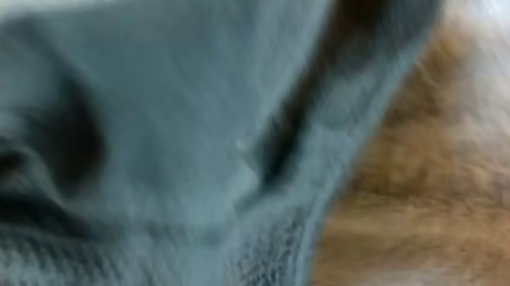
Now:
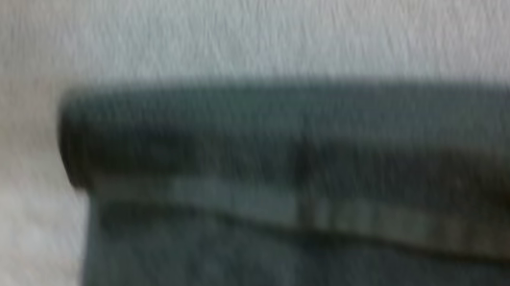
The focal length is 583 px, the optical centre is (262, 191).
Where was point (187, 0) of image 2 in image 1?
out of view
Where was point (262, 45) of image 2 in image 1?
out of view
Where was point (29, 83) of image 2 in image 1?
out of view
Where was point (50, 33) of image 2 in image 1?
out of view
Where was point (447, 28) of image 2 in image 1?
out of view
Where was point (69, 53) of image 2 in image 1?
out of view
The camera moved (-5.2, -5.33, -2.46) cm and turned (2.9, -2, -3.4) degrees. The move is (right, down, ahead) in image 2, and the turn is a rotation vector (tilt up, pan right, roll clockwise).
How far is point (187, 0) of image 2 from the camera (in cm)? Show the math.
Same point in image 1: out of view, so can't triangulate
Depth by eye ≈ 33.8 cm
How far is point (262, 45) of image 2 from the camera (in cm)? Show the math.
Same point in image 1: out of view, so can't triangulate
Depth by eye ≈ 31.4 cm
